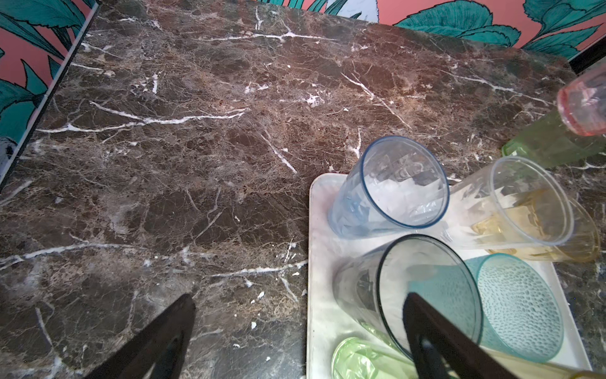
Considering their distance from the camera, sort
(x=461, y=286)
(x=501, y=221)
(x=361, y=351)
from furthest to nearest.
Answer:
1. (x=361, y=351)
2. (x=501, y=221)
3. (x=461, y=286)

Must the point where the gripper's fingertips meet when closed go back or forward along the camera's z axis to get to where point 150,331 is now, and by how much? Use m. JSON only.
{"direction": "back", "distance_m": 0.022}

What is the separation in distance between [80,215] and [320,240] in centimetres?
30.7

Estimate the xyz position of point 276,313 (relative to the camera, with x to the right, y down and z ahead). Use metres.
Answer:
(-0.025, 0.149, 0.261)

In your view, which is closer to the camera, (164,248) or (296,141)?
(164,248)

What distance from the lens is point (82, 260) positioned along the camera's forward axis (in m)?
0.250

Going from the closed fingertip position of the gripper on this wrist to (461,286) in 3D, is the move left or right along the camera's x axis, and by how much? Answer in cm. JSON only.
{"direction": "right", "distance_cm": 13.0}

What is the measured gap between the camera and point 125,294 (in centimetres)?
24.5

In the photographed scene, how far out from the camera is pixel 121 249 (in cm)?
26.1

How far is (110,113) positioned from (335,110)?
35.8cm

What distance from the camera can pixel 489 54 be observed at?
0.526m

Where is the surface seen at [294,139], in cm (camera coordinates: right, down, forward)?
(-0.5, -6.7, 35.4)

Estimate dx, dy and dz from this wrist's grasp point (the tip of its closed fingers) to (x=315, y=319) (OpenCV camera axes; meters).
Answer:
(0.024, 0.106, 0.168)

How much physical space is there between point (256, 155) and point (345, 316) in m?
0.242

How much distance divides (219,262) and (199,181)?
11.1 cm

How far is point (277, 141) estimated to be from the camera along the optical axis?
13.70 inches

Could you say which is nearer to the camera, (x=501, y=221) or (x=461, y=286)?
(x=461, y=286)

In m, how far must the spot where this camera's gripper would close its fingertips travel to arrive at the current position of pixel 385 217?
0.108

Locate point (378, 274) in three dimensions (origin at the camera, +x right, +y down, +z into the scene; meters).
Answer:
(0.058, 0.061, 0.152)

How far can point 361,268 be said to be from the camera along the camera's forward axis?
19.0 cm

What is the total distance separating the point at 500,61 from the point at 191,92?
0.709 meters

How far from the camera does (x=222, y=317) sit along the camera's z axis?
251 millimetres

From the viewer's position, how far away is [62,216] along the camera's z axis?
26.3 centimetres

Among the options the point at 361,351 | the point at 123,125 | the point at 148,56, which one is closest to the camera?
the point at 361,351

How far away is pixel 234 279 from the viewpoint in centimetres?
26.7

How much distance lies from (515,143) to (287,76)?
17.05 inches

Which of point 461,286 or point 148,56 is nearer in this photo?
point 461,286
